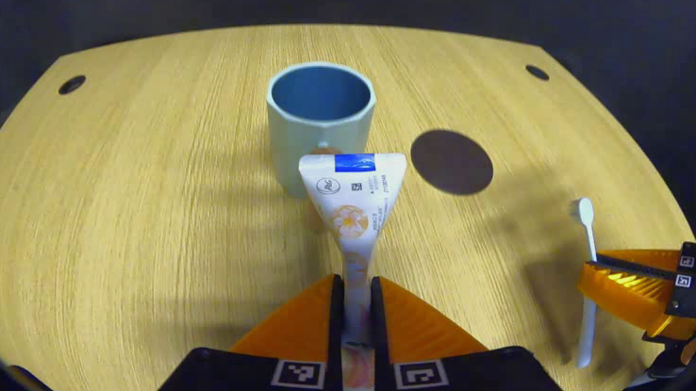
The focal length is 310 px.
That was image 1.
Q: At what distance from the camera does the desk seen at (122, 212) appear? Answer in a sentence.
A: I'd say 232 millimeters.
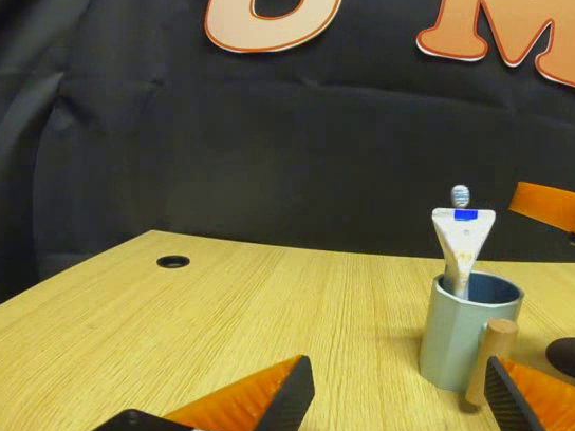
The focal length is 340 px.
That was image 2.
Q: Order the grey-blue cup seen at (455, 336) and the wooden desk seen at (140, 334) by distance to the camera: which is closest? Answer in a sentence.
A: That's the grey-blue cup.
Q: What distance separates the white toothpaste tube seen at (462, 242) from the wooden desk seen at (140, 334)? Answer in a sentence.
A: They're about 361 millimeters apart.
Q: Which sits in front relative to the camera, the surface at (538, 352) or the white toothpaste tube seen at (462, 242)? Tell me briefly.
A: The white toothpaste tube seen at (462, 242).
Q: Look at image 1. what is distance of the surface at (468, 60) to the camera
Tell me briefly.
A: Approximately 443 millimeters.
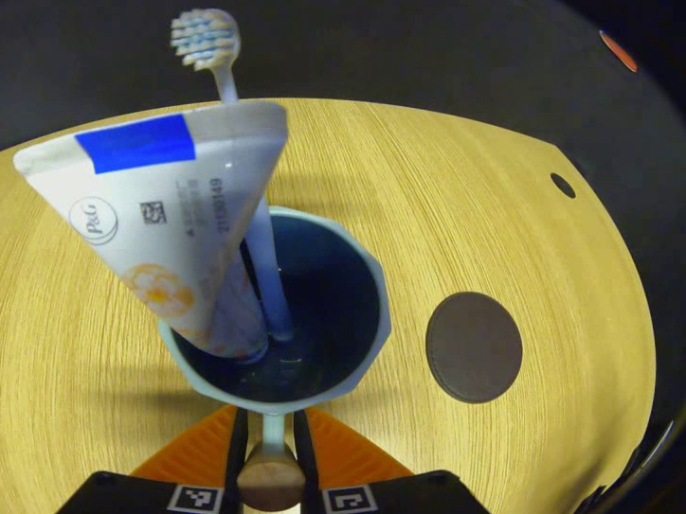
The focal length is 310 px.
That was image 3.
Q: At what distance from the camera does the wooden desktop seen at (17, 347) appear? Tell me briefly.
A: Depth: 131 millimeters.
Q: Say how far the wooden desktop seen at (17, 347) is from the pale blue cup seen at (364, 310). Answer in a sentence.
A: I'd say 285 millimeters.
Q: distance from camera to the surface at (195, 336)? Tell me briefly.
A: 87 millimeters.
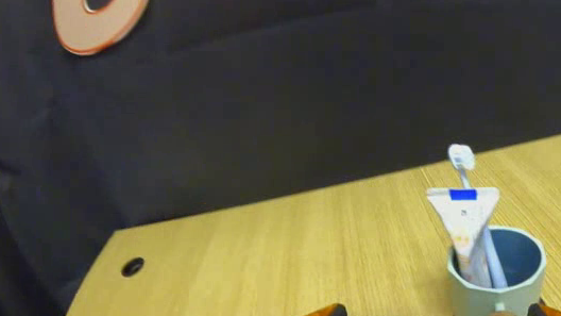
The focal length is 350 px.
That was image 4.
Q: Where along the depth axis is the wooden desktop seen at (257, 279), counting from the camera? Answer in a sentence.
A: Its depth is about 417 millimeters.
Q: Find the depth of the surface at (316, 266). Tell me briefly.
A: About 403 millimeters.
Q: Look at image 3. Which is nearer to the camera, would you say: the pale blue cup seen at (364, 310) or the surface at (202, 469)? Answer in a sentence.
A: The closer one is the surface at (202, 469).
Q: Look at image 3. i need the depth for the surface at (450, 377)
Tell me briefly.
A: Approximately 212 millimeters.
